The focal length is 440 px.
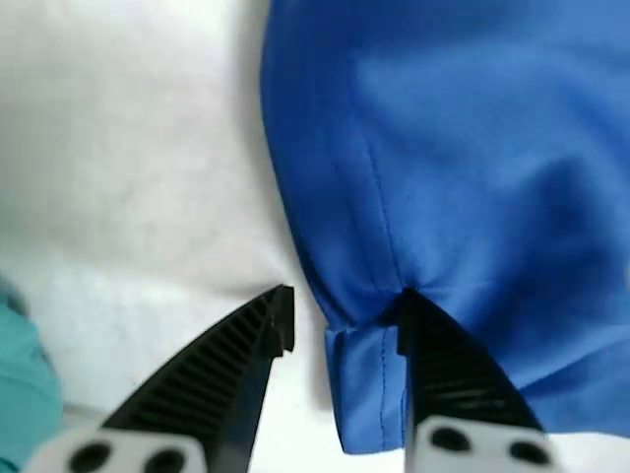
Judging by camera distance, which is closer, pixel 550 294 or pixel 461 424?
pixel 461 424

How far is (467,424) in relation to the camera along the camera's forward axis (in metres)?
0.078

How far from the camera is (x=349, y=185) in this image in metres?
0.123

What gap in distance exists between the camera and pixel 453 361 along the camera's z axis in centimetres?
9.5

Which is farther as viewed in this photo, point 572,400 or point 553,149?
point 572,400

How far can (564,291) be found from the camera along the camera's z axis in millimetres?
135

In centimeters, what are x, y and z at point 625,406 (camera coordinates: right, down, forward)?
(10.6, 5.8, 15.0)

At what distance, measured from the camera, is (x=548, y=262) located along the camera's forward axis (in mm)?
135

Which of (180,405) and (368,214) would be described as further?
(368,214)

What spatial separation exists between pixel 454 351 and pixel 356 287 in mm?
41

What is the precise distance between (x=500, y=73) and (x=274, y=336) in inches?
3.51

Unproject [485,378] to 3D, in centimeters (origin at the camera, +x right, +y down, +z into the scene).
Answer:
(3.5, 2.9, 9.0)

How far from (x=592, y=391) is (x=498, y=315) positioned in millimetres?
45

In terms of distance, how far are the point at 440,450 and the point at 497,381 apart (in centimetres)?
2.3

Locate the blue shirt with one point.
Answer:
(453, 148)

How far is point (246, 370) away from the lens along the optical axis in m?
0.097

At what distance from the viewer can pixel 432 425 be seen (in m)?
0.078

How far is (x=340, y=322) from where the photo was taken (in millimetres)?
140
